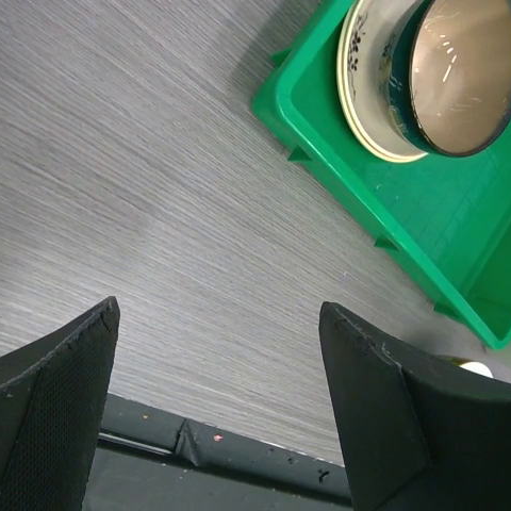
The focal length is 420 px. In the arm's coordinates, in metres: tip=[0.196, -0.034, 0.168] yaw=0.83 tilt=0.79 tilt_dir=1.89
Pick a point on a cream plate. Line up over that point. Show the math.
Cream plate: at (371, 21)
Spot straight below the gripper: (123, 241)
Gap right in the picture ≈ 0.178 m
Gap up in the picture ≈ 0.155 m
Picture right, in the arm's axes = (cos(yaw), sin(yaw)) = (cos(0.83), sin(0.83)) = (0.675, 0.738)
Picture up, in the arm's axes = (-sin(yaw), cos(yaw)) = (-0.738, 0.675)
Move = gap right · picture right + gap up · picture up = 0.178 · (0.675, 0.738) + 0.155 · (-0.738, 0.675) = (0.006, 0.236) m
Target = tip + move = (0.196, -0.034) + (0.006, 0.236) = (0.202, 0.202) m
Distance to move = √(0.006² + 0.236²) = 0.236 m
Already lined up (within 0.02 m)? 0.236 ≥ 0.02, so no
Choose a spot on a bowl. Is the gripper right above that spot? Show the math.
Bowl: at (456, 53)
Spot straight below the gripper: (123, 241)
Gap right in the picture ≈ 0.242 m
Gap up in the picture ≈ 0.136 m
Picture right, in the arm's axes = (cos(yaw), sin(yaw)) = (cos(0.83), sin(0.83)) = (0.675, 0.738)
Picture up, in the arm's axes = (-sin(yaw), cos(yaw)) = (-0.738, 0.675)
Move = gap right · picture right + gap up · picture up = 0.242 · (0.675, 0.738) + 0.136 · (-0.738, 0.675) = (0.063, 0.270) m
Target = tip + move = (0.196, -0.034) + (0.063, 0.270) = (0.259, 0.236) m
Distance to move = √(0.063² + 0.270²) = 0.277 m
Lined up (within 0.02 m)? 0.277 ≥ 0.02, so no
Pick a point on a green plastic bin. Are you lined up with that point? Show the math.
Green plastic bin: at (477, 226)
Spot straight below the gripper: (123, 241)
Gap right in the picture ≈ 0.385 m
Gap up in the picture ≈ -0.011 m, after correcting for the viewing angle (in raw pixels, the point is above the landing spot)
Picture right, in the arm's axes = (cos(yaw), sin(yaw)) = (cos(0.83), sin(0.83)) = (0.675, 0.738)
Picture up, in the arm's axes = (-sin(yaw), cos(yaw)) = (-0.738, 0.675)
Move = gap right · picture right + gap up · picture up = 0.385 · (0.675, 0.738) + (-0.011) · (-0.738, 0.675) = (0.268, 0.277) m
Target = tip + move = (0.196, -0.034) + (0.268, 0.277) = (0.464, 0.243) m
Distance to move = √(0.268² + 0.277²) = 0.385 m
Lined up (within 0.02 m)? 0.385 ≥ 0.02, so no
